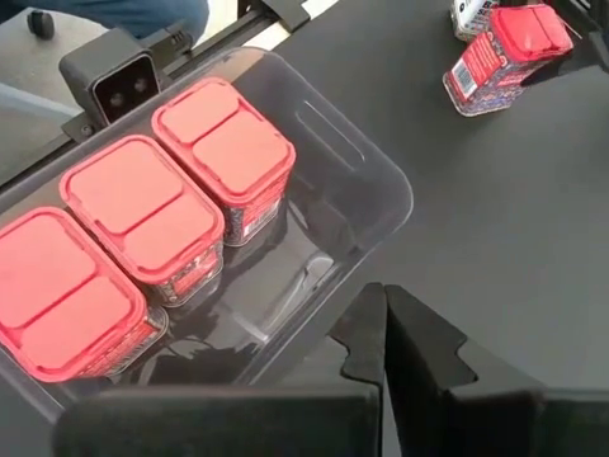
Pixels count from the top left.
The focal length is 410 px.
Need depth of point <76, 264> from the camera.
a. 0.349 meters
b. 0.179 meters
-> b.
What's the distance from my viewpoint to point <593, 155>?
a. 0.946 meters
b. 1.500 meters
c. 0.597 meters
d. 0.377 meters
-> d.
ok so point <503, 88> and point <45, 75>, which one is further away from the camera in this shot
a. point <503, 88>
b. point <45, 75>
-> b.
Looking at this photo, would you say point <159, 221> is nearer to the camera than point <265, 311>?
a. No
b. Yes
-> b.
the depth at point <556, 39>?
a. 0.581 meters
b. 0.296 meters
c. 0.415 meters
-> b.
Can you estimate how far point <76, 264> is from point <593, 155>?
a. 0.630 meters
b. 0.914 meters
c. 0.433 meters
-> c.
